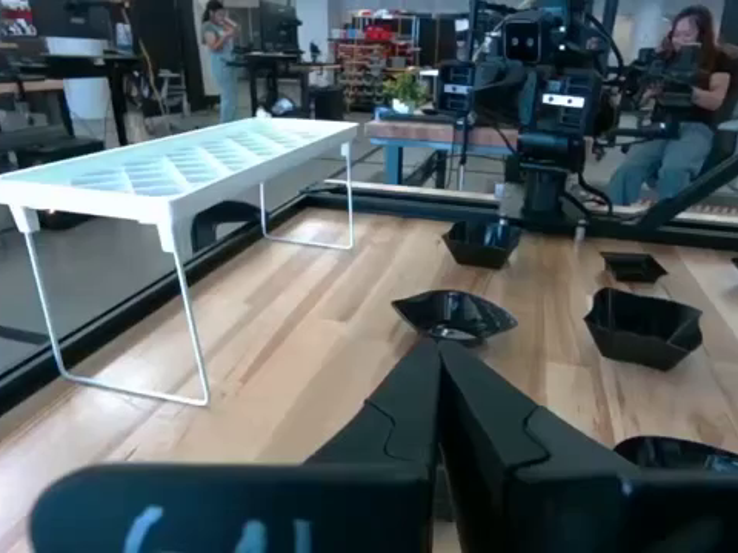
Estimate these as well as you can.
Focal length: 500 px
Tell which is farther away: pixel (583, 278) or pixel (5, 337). Pixel (5, 337)
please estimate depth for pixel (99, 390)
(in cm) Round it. 39 centimeters
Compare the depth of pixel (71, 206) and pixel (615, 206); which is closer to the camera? Pixel (71, 206)
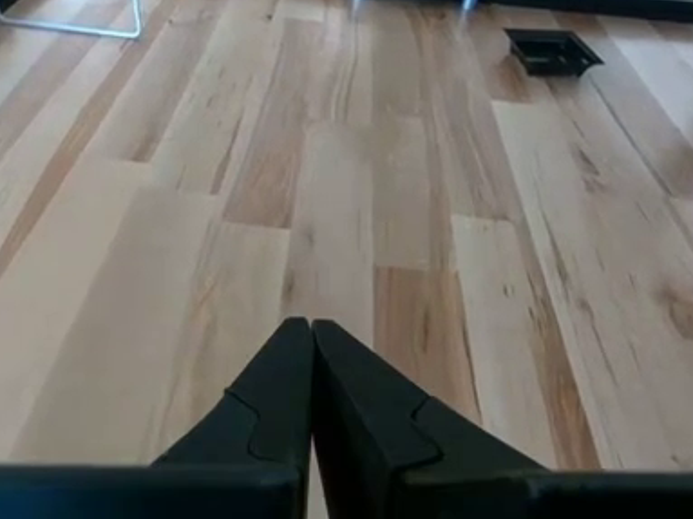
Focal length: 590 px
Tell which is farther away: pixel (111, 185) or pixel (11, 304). Pixel (111, 185)
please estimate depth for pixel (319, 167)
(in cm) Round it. 37 centimeters
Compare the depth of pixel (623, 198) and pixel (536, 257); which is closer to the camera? Pixel (536, 257)
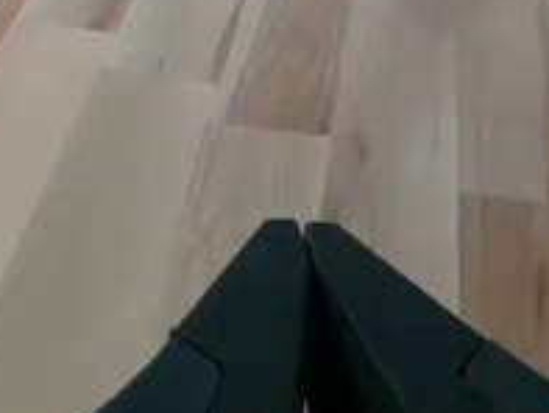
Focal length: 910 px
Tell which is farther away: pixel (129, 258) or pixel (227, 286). Pixel (129, 258)
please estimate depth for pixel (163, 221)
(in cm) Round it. 29 centimeters
